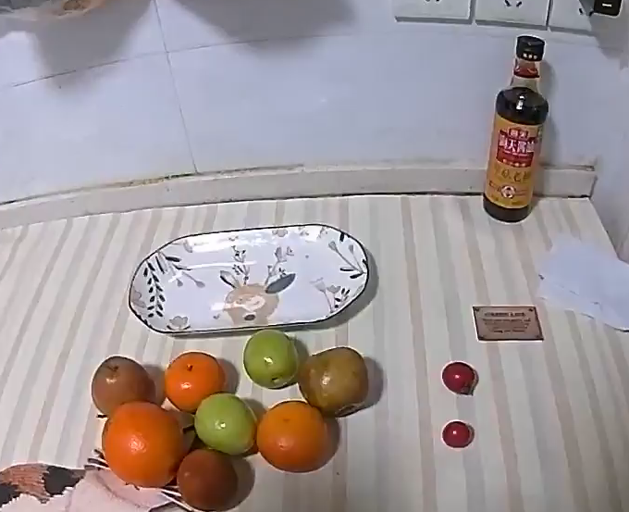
[request] What's the straight distance from the small brown card at 507,323 over to the dark sauce bottle at 516,141? (Unit: cm) Format: JSON
[reply] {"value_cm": 21.0}
[request] How much distance separates the camera from the dark sauce bottle at 516,141? (Unit: cm) Format: JSON
[reply] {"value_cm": 62.0}
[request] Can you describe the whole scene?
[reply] A group of round fruits in orange, green and brown sits on a striped surface in front of a decorated plate. To the right are two small red round items, a small brown card and something white and thin, with a dark bottle standing near the wall. Part of a pinkish fabric shows at the lower left.
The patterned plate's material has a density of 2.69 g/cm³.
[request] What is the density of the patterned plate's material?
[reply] 2.69 g/cm³
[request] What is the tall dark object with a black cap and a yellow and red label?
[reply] It is a bottle of dark sauce, probably soy sauce.
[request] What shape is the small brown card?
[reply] Rectangular
[request] Say the depth of the spot at 511,338. (Unit: cm) Format: JSON
[reply] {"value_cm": 57.0}
